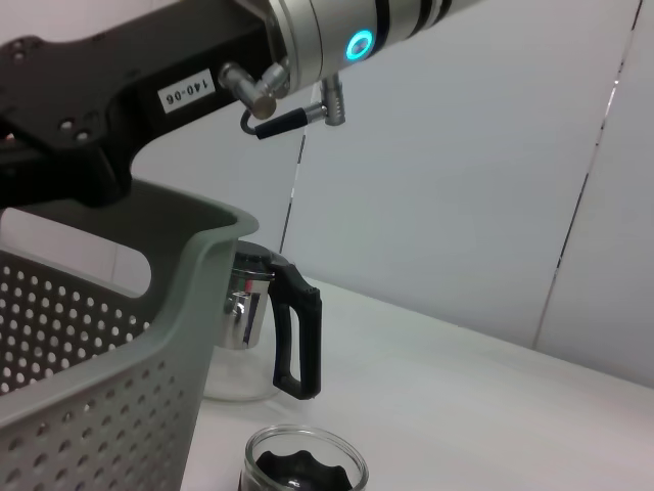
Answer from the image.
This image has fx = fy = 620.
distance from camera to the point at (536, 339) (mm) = 839
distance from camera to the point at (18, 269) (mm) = 359
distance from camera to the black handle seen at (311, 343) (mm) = 489
